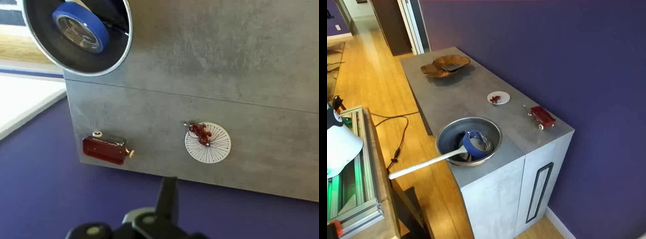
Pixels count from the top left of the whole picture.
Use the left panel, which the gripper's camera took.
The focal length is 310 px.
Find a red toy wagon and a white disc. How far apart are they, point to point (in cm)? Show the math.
Red toy wagon: at (103, 150), depth ≈ 67.0 cm
White disc: at (209, 154), depth ≈ 70.2 cm
Offset in the image plane ≈ 22.9 cm
Depth offset = 70.2 − 67.0 = 3.2 cm
Distance = √(offset in the image plane² + depth offset²) = √(22.9² + 3.2²) = 23.1 cm
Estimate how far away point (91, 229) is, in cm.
10.7
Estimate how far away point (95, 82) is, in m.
0.657
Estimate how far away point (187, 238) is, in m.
0.097
